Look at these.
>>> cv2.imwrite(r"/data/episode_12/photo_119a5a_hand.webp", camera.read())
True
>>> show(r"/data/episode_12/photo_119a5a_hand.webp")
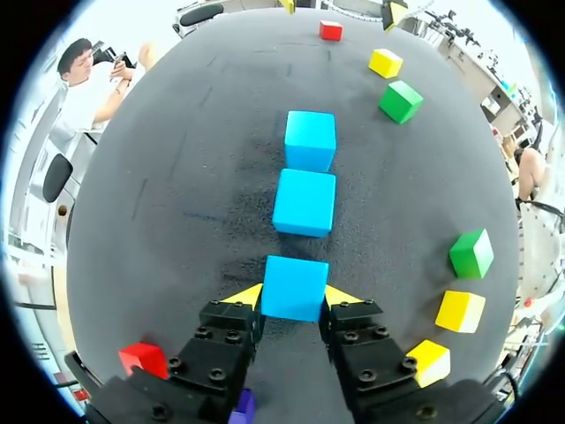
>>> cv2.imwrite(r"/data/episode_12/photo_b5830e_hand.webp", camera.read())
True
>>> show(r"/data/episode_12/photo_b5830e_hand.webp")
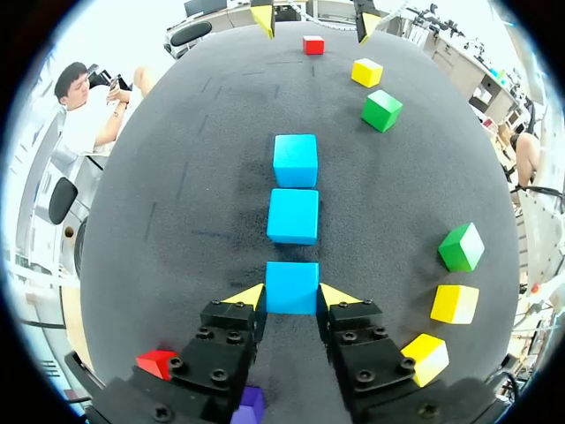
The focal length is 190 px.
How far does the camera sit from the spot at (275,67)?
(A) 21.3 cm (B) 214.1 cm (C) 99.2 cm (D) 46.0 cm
A
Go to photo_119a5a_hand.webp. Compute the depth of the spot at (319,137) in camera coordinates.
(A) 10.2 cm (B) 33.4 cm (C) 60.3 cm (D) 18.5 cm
A
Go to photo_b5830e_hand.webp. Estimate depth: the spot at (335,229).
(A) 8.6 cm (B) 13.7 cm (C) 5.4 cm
B
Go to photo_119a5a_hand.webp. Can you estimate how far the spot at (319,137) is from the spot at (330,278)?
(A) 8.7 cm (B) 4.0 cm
A
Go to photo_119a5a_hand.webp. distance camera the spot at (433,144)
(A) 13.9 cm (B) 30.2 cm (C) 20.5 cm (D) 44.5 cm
A
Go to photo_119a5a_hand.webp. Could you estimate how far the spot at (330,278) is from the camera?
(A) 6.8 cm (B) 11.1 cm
B
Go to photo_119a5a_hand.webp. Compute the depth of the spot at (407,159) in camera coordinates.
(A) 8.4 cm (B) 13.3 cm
B
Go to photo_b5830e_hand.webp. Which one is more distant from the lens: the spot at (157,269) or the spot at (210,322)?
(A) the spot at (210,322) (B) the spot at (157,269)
B
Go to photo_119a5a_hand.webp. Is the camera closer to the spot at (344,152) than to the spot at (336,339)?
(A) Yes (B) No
B
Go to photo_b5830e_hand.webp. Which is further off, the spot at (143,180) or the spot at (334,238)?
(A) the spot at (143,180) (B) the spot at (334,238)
A
